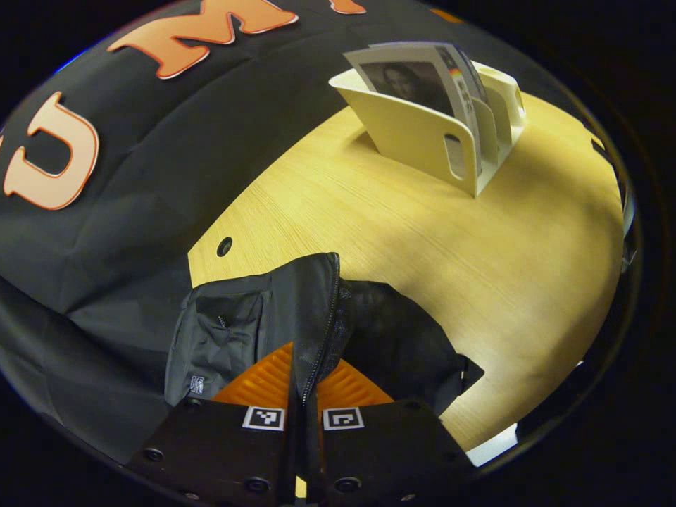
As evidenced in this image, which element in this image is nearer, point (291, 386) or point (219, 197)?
point (291, 386)

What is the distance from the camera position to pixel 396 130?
1.052ft

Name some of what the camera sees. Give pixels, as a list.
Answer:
- soft black fabric schoolbag (272, 317)

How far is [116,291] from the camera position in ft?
1.697

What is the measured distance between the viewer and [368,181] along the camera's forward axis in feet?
1.395

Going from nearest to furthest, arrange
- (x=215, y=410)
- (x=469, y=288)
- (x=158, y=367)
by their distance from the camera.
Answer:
1. (x=215, y=410)
2. (x=469, y=288)
3. (x=158, y=367)

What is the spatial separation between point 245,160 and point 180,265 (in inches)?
19.31

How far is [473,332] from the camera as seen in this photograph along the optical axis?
22.6 cm

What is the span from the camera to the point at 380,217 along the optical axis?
372 millimetres

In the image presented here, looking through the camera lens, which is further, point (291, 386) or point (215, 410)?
point (291, 386)

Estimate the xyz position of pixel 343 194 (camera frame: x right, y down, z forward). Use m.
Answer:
(0.013, -0.134, 0.441)

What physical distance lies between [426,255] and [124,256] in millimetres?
822

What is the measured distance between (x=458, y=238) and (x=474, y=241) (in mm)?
26

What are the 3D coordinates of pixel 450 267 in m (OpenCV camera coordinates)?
(0.154, 0.020, 0.279)

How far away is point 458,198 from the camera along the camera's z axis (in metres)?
0.318

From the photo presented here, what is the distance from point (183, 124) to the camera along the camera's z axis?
1.258 feet

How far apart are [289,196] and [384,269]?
0.329 metres

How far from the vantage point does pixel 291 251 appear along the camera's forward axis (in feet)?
1.416
